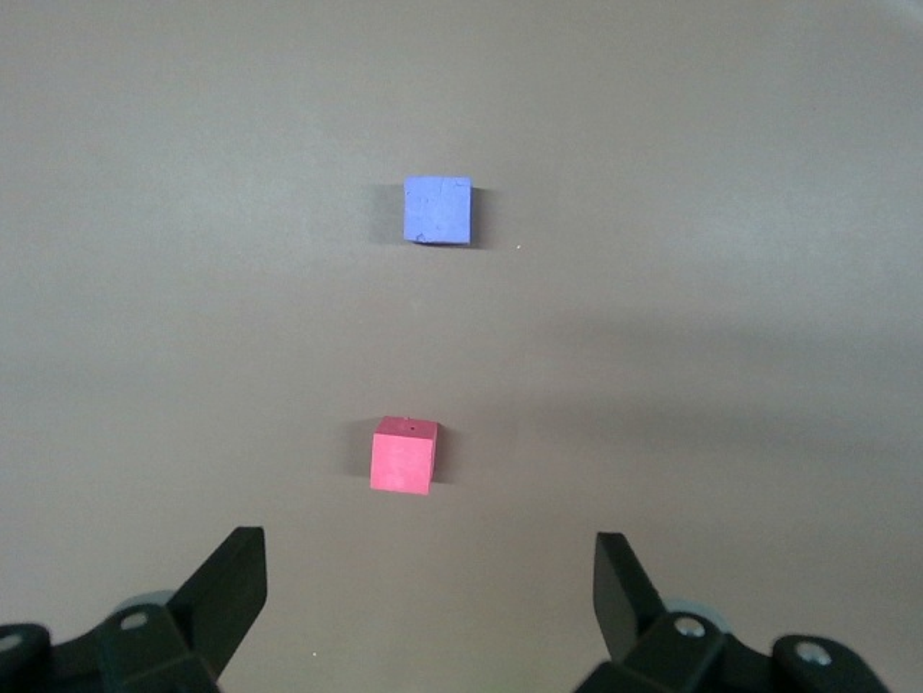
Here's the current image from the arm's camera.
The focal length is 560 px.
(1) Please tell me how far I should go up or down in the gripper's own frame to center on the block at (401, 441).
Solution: Down by 60 millimetres.
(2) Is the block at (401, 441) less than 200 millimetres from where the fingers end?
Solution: Nope.
